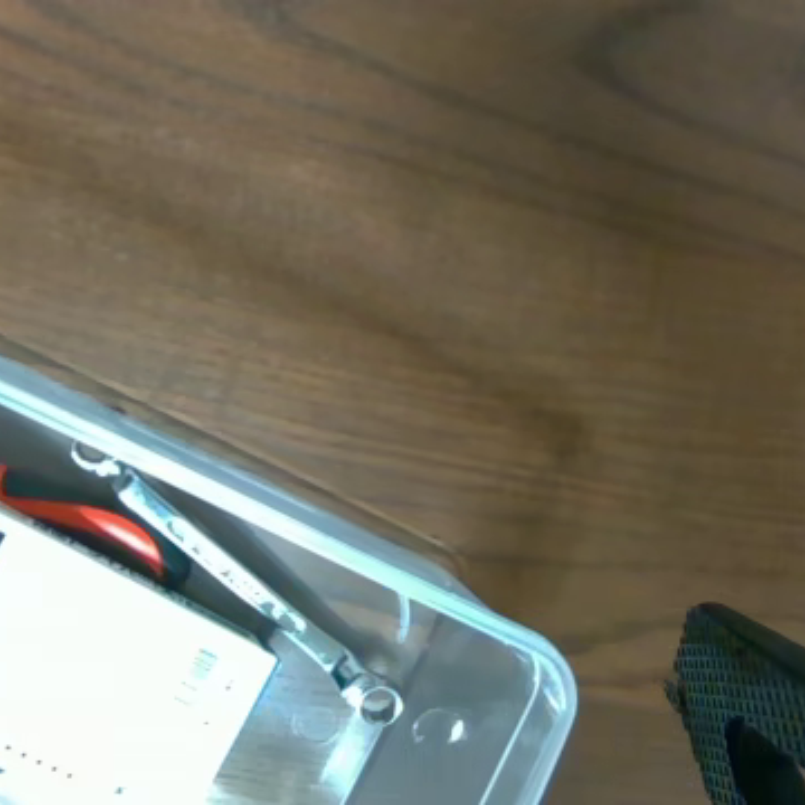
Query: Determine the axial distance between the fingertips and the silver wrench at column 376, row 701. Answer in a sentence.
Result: To be level with the silver wrench at column 376, row 701, the gripper must still advance 0.150 metres.
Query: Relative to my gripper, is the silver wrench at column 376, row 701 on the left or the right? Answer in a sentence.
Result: To center on the silver wrench at column 376, row 701, the arm must translate right.
